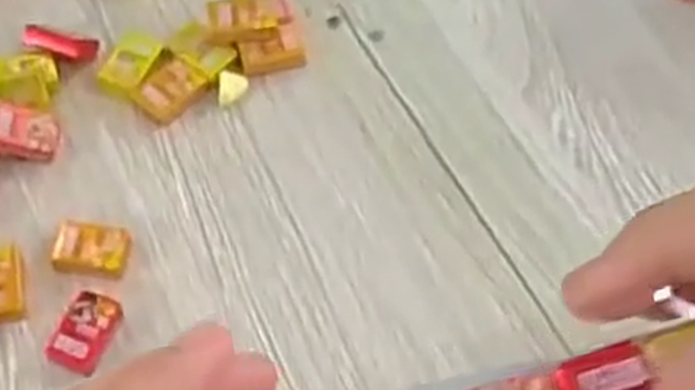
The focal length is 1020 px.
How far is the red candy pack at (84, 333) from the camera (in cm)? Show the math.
Edge pixels: (106, 294), (63, 369)
Physical size ≈ 2.9 cm
Size in the image = √((106 − 63)² + (369 − 294)²) = 86 px
Depth = focal length × physical size ÷ size in the image = 1020 × 2.9 ÷ 86 = 34.4 cm
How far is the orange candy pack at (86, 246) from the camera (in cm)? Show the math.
Edge pixels: (51, 245), (130, 254)
Physical size ≈ 2.8 cm
Size in the image = √((130 − 51)² + (254 − 245)²) = 80 px
Depth = focal length × physical size ÷ size in the image = 1020 × 2.8 ÷ 80 = 35.7 cm
